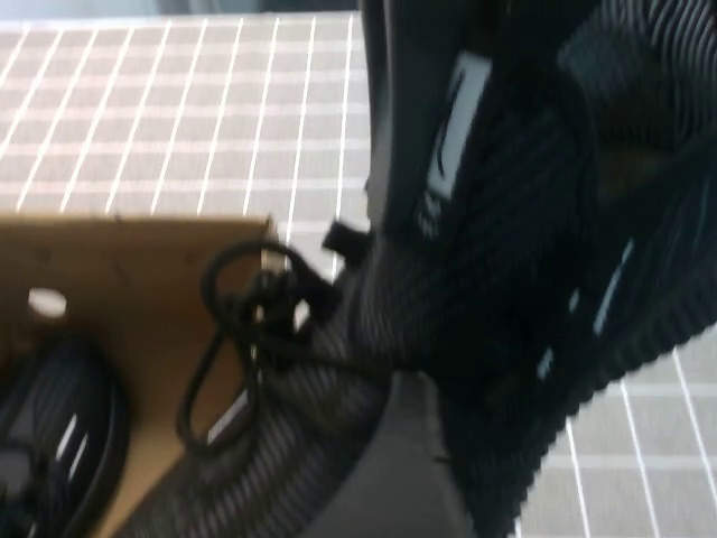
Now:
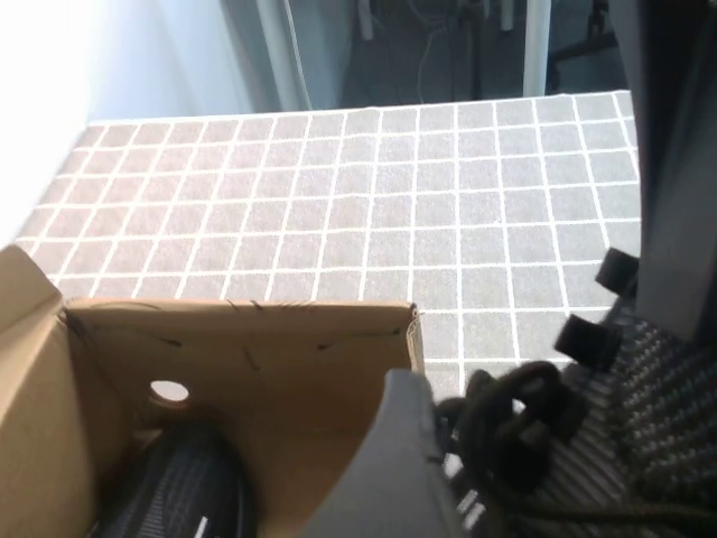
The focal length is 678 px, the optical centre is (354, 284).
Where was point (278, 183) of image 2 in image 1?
[167, 96]
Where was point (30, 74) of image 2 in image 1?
out of view
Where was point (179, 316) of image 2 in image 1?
[43, 229]
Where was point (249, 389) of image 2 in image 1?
[125, 299]
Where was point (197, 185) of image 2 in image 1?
[84, 98]
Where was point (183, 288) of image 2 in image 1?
[69, 202]
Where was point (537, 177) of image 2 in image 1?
hidden
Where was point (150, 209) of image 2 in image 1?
[35, 121]
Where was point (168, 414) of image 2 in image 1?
[48, 324]
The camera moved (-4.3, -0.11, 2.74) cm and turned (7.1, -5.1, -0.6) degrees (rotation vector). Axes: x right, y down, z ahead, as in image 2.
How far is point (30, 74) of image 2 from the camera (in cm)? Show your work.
In image 1: out of view, so can't triangulate
Depth by eye ≈ 67.7 cm
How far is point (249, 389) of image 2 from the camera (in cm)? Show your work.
In image 1: (125, 299)
Lens distortion: small
With the camera's turn undone = (125, 299) rotated by (-7.1, 5.1, 0.6) degrees = (188, 380)
Shift in x = 188 − 249 = -61 px
Pixels from centre = 188 − 354 = -166 px
Depth = (focal length × move right − pixels from centre × move ahead) / shift = (678 × (-4.3) − (-166) × 2.74) / (-61) = (-2915.4 − (-454.84)) / (-61) = -2460.56 / (-61) = 40.3 cm
